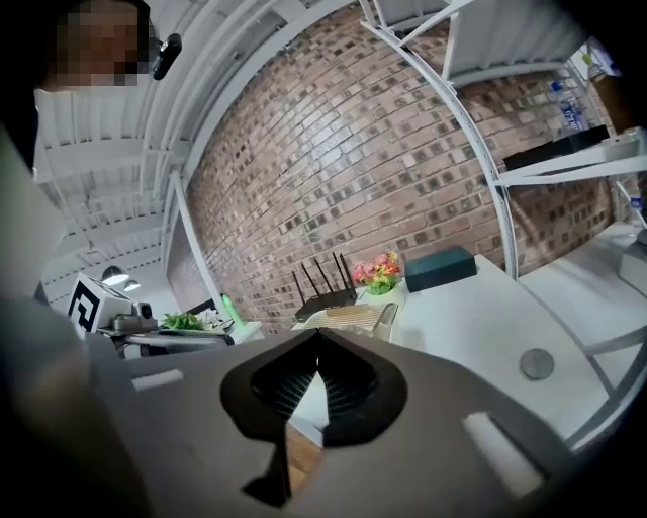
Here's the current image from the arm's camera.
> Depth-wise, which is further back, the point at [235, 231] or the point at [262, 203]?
The point at [235, 231]
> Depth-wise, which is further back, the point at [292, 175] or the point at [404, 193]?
The point at [292, 175]
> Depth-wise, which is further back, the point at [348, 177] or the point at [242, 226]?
The point at [242, 226]
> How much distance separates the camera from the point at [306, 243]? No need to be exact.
0.82 m
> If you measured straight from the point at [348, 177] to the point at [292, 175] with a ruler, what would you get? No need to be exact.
0.30 m
